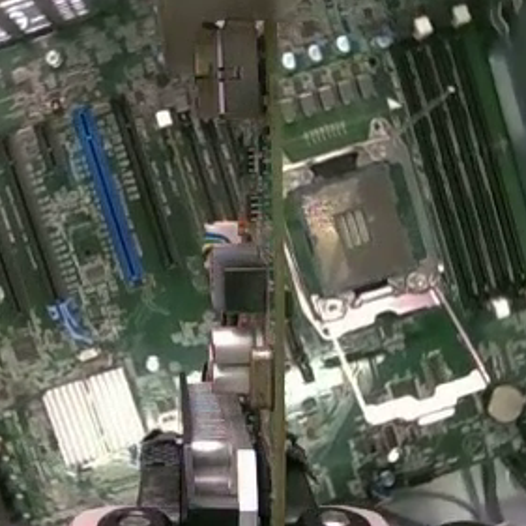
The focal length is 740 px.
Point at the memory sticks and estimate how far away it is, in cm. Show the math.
Position in the image: (457, 176)
Endpoints: (422, 39), (500, 295)
Apparent span = √((500 - 422)² + (295 - 39)²) = 268 px
Real span ≈ 13.8 cm
Distance = focal length · real span / apparent span = 740 · 13.8 / 268 = 38.1 cm
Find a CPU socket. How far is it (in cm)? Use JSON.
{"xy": [358, 231], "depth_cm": 38.2}
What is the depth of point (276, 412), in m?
0.122
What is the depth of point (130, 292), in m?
0.383
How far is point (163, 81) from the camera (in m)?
0.375
